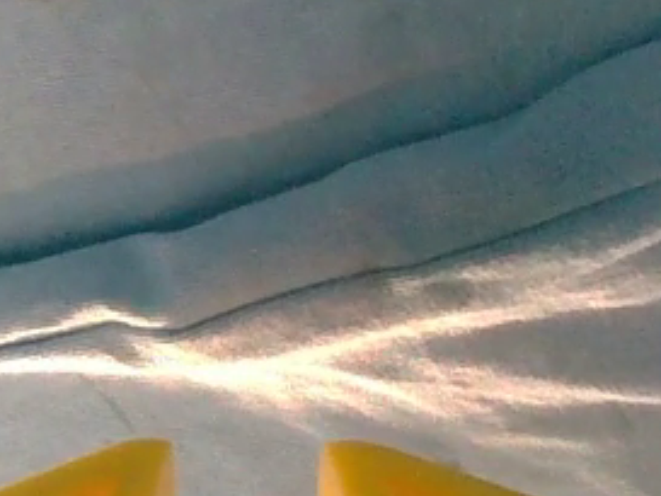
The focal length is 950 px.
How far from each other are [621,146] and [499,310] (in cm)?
2.9

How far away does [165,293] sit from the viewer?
14.3cm

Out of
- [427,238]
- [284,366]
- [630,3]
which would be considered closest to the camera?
[630,3]

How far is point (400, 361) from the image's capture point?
138 millimetres

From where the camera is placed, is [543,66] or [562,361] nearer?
[543,66]

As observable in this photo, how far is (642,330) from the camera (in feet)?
0.41

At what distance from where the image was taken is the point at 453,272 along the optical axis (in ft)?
0.41

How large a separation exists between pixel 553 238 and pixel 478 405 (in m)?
0.03

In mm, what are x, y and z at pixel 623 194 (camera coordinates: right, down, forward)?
(34, -6, 113)

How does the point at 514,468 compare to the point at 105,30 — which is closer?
the point at 105,30

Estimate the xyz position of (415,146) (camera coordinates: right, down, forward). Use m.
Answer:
(0.010, -0.013, 0.117)

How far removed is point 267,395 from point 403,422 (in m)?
0.02

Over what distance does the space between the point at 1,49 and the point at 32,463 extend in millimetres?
87

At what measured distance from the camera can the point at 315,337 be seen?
0.14 m

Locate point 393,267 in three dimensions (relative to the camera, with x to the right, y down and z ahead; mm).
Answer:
(8, 2, 128)

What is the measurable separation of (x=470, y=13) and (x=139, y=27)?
0.136 feet

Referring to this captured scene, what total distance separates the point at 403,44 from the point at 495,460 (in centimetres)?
6.6

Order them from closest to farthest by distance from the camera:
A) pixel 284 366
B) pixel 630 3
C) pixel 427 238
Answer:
1. pixel 630 3
2. pixel 427 238
3. pixel 284 366

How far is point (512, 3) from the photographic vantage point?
0.10m

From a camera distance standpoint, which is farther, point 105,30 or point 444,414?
point 444,414

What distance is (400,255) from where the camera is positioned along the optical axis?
127 millimetres

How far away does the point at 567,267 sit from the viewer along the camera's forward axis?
0.397 ft

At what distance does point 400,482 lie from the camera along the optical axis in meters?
0.08
